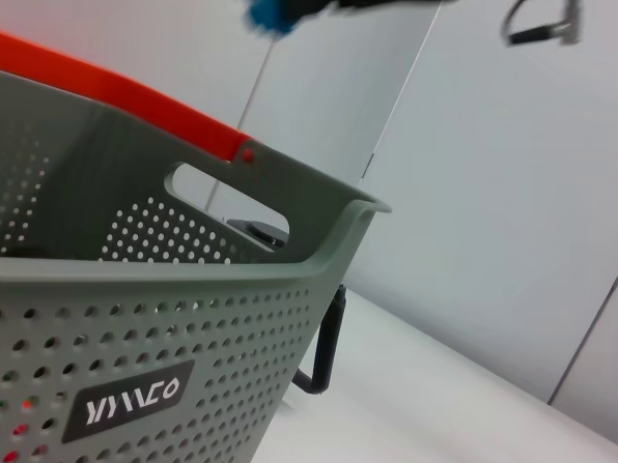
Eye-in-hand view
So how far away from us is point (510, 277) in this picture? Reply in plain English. Point (510, 277) is at a depth of 0.915 m.
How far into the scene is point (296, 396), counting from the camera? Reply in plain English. Point (296, 396) lies at roughly 0.544 m from the camera.
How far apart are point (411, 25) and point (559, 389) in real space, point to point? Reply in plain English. Straight-line distance, point (411, 25) to point (559, 389): 0.549 m.
